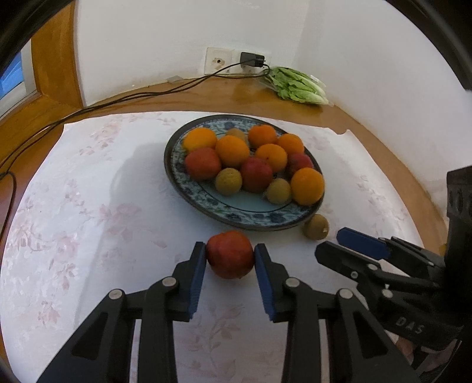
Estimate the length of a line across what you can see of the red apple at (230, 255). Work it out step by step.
Physical size ≈ 3.2 cm
Opposite edges: (228, 231), (232, 279)
Apparent size = √((232 - 228)² + (279 - 231)²) = 48 px
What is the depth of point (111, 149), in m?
0.185
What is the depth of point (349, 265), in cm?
9.8
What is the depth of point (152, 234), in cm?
13.6
